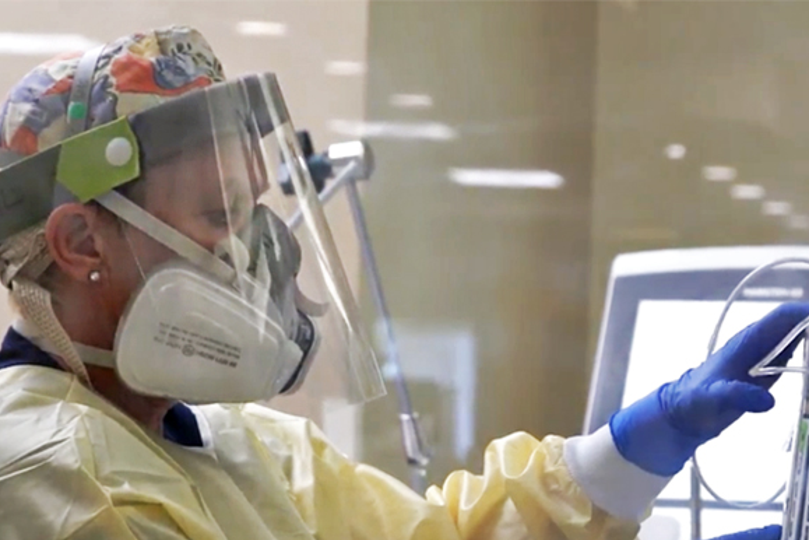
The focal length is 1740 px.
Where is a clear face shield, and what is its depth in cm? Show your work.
Location: (229, 256)
Edge pixels: (190, 94), (266, 396)
Size in the image = sqrt((266 - 190)**2 + (396 - 94)**2) = 311 px
Real size ~ 23.2 cm
Depth = focal length * real size / size in the image = 1740 * 23.2 / 311 = 129.8 cm
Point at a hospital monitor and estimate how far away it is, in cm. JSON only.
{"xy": [676, 342], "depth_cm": 173.3}
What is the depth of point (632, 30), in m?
2.036
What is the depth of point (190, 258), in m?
1.281
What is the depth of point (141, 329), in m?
1.264
